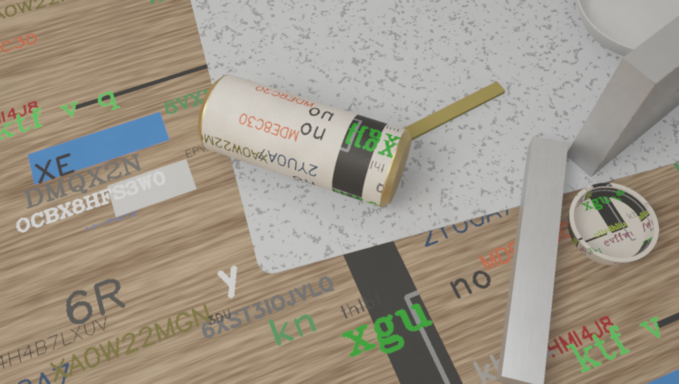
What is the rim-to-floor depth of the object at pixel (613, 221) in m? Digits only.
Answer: 0.011
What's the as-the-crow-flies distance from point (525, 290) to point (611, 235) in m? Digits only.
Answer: 0.078
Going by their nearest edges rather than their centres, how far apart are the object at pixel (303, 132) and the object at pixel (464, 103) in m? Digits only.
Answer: 0.014
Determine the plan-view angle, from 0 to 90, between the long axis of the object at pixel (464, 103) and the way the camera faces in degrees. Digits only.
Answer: 60
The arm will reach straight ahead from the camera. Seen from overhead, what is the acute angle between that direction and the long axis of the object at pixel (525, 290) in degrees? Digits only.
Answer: 14
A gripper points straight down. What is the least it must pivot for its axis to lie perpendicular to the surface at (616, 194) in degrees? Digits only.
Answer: 77
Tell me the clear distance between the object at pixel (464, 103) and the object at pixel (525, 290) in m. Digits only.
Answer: 0.046
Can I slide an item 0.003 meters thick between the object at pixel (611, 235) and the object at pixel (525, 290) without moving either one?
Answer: Yes
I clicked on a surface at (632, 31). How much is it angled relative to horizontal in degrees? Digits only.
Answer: 0
